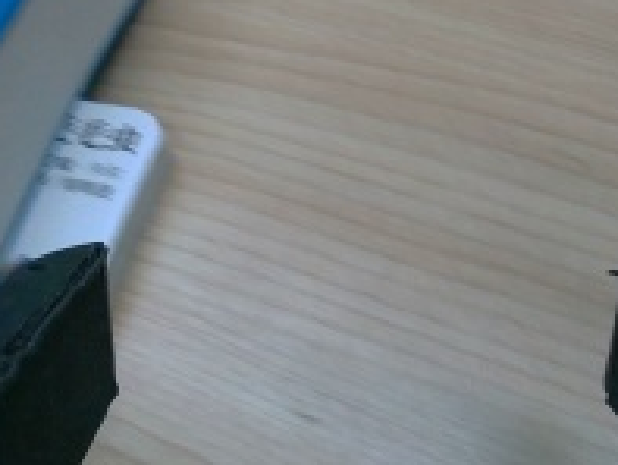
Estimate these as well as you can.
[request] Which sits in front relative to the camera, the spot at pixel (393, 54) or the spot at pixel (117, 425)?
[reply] The spot at pixel (117, 425)
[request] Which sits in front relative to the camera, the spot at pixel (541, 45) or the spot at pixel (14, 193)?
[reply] The spot at pixel (14, 193)
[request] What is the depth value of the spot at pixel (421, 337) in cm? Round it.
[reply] 14cm
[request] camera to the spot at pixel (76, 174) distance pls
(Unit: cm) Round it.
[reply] 15cm
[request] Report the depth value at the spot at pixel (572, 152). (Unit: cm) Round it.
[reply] 16cm
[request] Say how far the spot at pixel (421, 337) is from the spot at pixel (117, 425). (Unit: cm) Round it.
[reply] 6cm
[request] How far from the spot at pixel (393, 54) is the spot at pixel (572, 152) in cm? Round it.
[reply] 5cm
